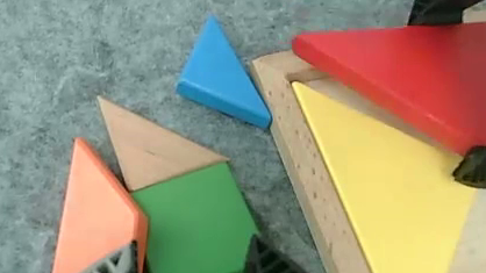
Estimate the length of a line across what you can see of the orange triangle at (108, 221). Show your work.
Actual size: about 2.6 cm
Edge pixels: (62, 213), (146, 228)
Size in the image = sqrt((146 - 62)^2 + (228 - 213)^2) = 85 px
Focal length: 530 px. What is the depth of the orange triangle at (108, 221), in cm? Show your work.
Distance = focal length * actual size / size in the image = 530 * 2.6 / 85 = 16.2 cm
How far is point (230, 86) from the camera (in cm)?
17.4
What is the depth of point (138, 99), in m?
0.181
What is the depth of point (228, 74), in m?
0.176
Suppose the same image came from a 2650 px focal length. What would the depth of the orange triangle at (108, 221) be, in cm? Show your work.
Distance = focal length * actual size / size in the image = 2650 * 2.6 / 85 = 81.1 cm
